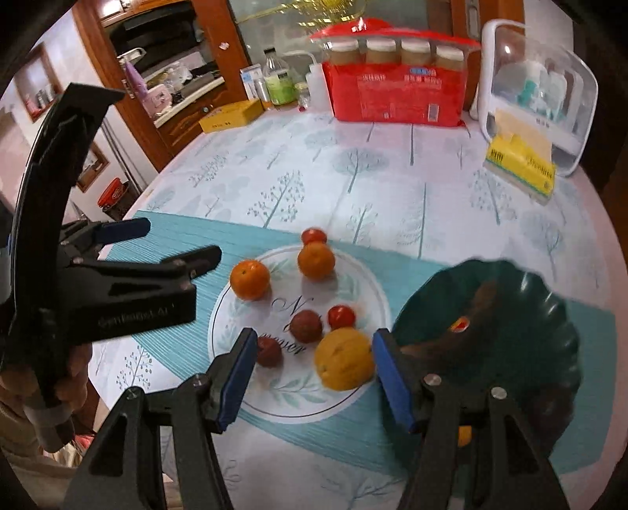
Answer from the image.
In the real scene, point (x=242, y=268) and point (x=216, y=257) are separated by 9.0 cm, point to point.
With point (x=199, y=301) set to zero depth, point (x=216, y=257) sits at -12.3 cm.
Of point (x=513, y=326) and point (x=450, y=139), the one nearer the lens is point (x=513, y=326).
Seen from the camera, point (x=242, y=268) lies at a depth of 25.2 cm.
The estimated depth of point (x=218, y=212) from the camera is 36.9 cm.
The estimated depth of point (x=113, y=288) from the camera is 8.2 cm.
